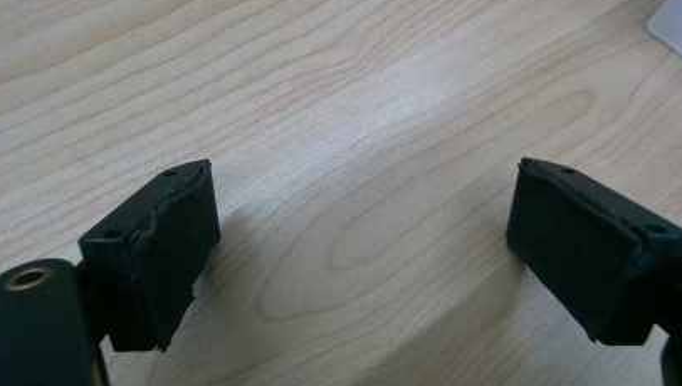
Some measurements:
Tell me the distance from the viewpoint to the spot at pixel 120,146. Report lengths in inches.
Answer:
~4.3 inches.
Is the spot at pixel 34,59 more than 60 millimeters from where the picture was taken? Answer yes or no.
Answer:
Yes.
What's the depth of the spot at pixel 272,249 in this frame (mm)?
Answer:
~98 millimeters.
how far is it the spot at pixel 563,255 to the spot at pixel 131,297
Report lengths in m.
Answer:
~0.083 meters.
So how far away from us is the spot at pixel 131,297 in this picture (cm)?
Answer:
~6.3 centimeters.
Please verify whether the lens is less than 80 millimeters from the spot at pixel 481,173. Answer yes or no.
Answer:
No.
